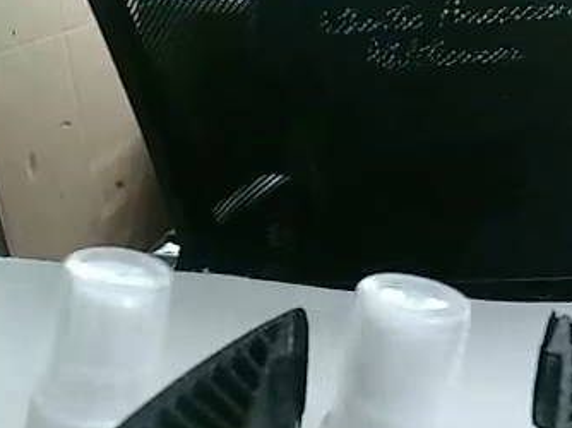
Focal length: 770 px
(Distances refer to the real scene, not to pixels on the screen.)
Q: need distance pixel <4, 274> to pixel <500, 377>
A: roughly 0.307 meters
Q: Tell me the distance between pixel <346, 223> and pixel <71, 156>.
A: roughly 0.695 meters
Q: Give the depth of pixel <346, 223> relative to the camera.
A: roughly 0.570 meters
